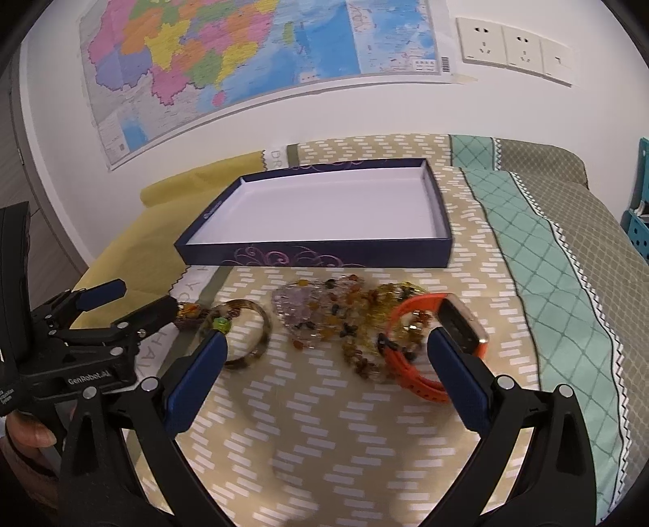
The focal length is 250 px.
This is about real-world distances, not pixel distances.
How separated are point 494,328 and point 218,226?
1.110ft

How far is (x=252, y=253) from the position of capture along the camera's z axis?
23.7cm

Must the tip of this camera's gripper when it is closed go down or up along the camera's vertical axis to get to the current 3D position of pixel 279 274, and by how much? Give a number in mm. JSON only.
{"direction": "up", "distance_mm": 24}

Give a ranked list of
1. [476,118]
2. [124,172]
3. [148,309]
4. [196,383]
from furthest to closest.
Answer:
[124,172]
[476,118]
[148,309]
[196,383]

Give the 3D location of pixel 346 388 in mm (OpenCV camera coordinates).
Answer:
(12, 80, 142)

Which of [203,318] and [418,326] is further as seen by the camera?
[203,318]

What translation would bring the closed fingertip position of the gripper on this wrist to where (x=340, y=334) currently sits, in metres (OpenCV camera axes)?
(0.008, 0.015, 0.041)

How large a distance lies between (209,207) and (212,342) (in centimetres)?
28.1

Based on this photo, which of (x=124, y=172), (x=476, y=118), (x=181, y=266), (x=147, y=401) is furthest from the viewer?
(x=124, y=172)

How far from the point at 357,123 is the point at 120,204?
817mm

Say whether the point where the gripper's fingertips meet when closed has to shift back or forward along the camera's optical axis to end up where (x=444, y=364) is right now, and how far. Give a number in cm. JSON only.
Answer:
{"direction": "back", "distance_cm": 4.1}

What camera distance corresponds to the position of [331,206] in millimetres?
307

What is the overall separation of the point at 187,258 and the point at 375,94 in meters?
0.383

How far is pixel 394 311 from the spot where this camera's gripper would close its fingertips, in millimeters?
49

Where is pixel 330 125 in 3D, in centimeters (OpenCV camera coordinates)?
(0.7, -24.3, 40.0)

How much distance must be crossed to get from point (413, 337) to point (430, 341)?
5.3 cm

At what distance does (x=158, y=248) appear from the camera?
33.1 cm

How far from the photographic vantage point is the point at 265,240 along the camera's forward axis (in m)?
0.278

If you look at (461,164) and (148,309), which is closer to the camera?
(148,309)

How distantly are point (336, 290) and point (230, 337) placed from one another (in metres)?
0.096

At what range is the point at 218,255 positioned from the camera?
0.822 ft

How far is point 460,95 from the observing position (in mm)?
309

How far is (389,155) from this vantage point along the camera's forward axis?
39.4 centimetres

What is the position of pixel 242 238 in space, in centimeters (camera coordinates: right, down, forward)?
(-10.3, -2.7, 29.1)

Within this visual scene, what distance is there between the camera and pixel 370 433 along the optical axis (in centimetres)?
11.6

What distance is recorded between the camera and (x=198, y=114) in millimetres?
412

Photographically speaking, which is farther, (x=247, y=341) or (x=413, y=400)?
(x=247, y=341)
